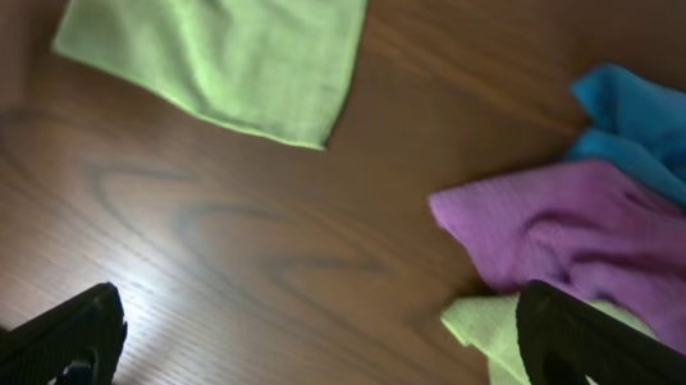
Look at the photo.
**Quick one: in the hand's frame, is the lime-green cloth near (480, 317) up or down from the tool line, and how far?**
17.9 cm down

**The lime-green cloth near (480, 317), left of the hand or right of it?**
right

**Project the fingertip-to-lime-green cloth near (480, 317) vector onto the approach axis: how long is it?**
17.7 cm

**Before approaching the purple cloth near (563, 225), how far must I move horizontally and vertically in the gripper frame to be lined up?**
20.7 cm to the right, 12.0 cm down

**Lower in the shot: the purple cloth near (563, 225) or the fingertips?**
the fingertips

